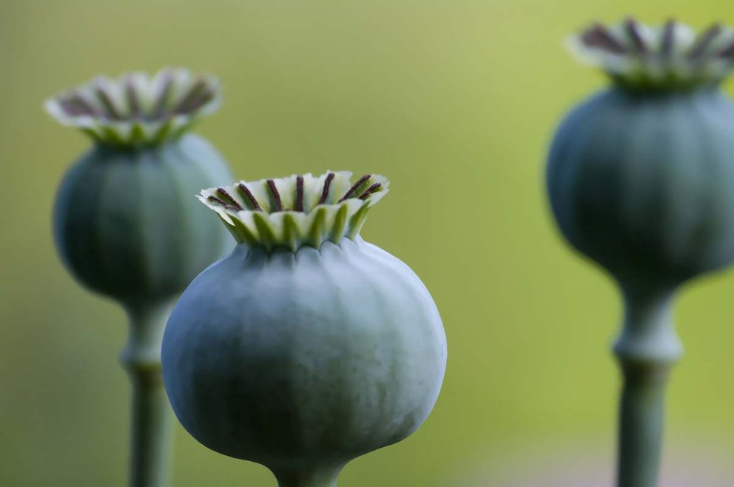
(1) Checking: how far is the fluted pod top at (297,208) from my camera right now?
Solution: approx. 9.8 inches
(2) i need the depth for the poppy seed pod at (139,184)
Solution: approx. 12.3 inches
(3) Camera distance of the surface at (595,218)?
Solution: approx. 12.0 inches
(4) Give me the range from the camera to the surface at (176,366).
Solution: approx. 9.5 inches
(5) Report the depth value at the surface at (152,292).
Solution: approx. 12.6 inches
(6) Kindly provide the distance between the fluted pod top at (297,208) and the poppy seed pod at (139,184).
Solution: approx. 2.7 inches
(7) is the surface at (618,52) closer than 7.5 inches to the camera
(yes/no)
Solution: no
